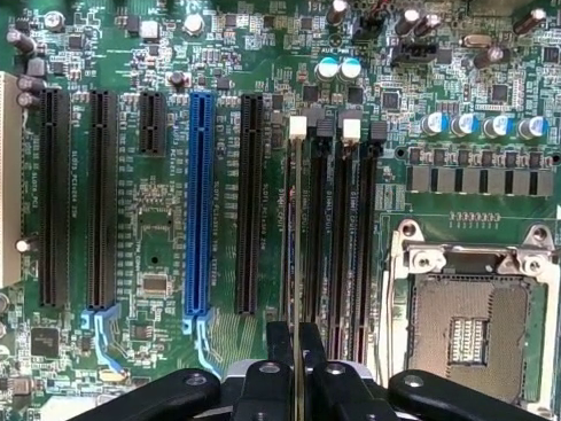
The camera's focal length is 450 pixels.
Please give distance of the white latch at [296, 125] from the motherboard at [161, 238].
7.4 cm.
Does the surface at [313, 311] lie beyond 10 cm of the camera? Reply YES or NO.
YES.
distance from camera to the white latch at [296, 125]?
17.3 cm.
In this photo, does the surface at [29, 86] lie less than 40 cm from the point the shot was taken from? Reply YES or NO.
YES.
